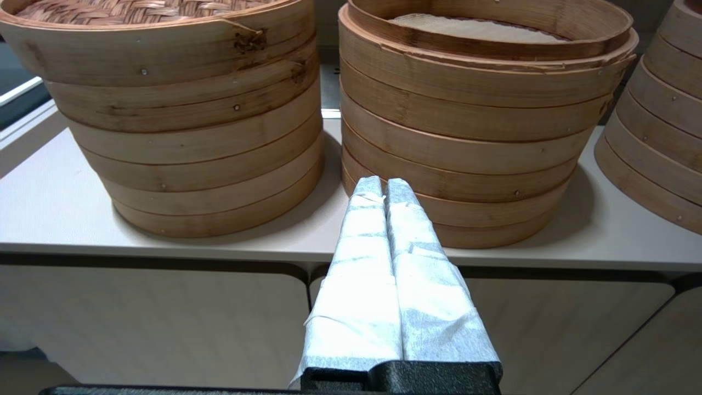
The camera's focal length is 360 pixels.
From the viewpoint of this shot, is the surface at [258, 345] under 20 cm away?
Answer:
No
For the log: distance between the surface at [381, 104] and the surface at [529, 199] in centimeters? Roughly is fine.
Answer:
16 cm
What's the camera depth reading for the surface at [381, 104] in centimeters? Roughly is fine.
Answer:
29 cm
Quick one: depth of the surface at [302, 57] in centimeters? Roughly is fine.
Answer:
32 cm
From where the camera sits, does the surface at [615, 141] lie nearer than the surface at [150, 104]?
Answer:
No
